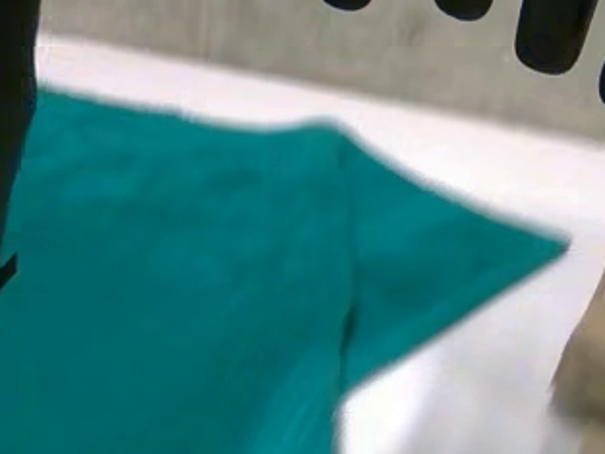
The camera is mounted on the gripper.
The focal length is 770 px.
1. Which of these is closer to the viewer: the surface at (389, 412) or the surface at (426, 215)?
The surface at (389, 412)
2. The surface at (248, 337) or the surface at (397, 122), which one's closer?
The surface at (248, 337)
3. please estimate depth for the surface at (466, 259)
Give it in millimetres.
~428 millimetres
